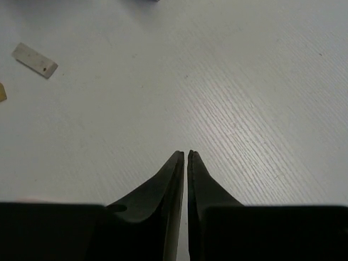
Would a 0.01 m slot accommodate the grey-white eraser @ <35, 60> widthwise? Nope.
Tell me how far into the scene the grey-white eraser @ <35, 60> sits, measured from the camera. 33.5 cm.
